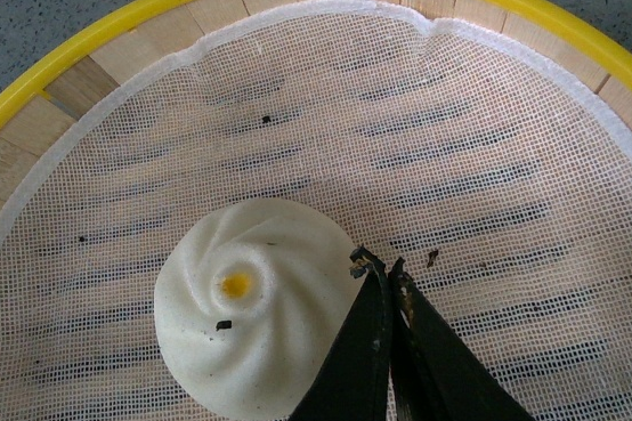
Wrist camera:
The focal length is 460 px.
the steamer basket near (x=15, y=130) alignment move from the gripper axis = 10.5 centimeters to the left, 1.7 centimeters up
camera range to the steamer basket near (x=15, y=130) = 13.5 centimeters
